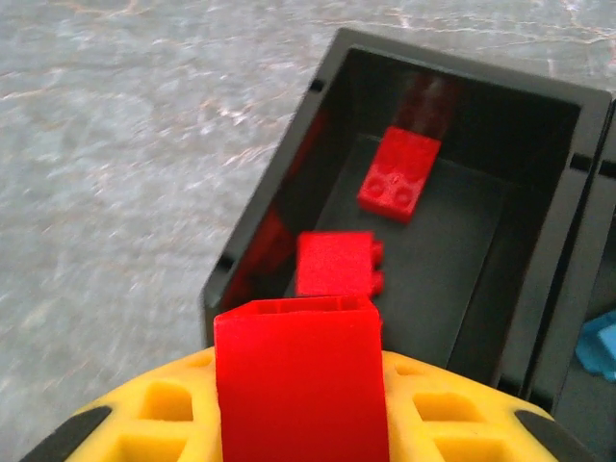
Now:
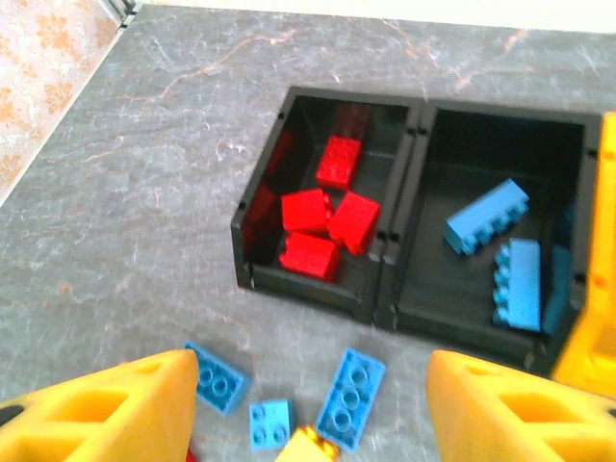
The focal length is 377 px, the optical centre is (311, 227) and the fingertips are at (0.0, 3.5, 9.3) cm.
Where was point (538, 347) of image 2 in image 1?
out of view
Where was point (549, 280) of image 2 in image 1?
out of view
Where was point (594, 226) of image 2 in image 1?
out of view
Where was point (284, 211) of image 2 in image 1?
[302, 261]
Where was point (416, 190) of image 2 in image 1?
[591, 291]
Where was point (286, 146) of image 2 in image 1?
[316, 137]
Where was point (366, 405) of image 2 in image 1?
out of view
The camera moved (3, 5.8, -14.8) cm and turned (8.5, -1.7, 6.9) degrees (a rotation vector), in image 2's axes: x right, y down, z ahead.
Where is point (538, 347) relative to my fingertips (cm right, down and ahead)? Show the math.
In image 1: out of view, so can't triangulate
Estimated depth: about 23.9 cm
Right of the camera = (x - centre x) * depth / focal length = (538 - 311) * 23.9 / 377 = 14.4 cm
Down from the camera = (y - centre y) * depth / focal length = (347 - 227) * 23.9 / 377 = 7.6 cm
From the fingertips = (right, down, depth) - fingertips = (14.4, 7.6, 23.9) - (0.0, 3.5, 9.3) = (14.4, 4.1, 14.6) cm
Between the fingers? no
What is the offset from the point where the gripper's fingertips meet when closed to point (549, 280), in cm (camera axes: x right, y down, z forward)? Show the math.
In image 1: out of view, so can't triangulate
Estimated depth: about 25.9 cm
Right of the camera: about 16.5 cm
Down from the camera: about 3.7 cm
From the fingertips = (right, down, depth) - fingertips = (16.5, 3.7, 25.9) - (0.0, 3.5, 9.3) = (16.5, 0.2, 16.6) cm
Between the fingers? no
